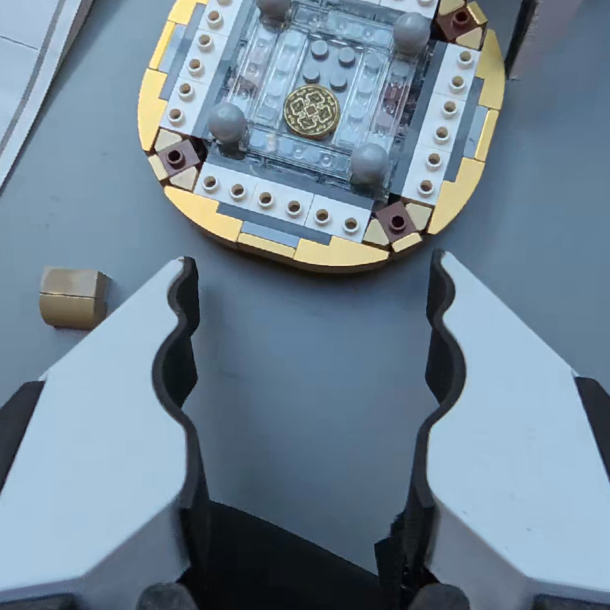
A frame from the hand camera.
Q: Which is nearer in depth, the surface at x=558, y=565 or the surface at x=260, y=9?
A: the surface at x=558, y=565
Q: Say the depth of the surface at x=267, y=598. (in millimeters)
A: 139 millimeters
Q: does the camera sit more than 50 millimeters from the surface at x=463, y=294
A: yes
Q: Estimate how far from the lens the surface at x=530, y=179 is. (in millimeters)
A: 163 millimeters
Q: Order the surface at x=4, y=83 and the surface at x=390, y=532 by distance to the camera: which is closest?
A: the surface at x=390, y=532
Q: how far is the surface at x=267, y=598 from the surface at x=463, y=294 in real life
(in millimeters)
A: 93 millimeters
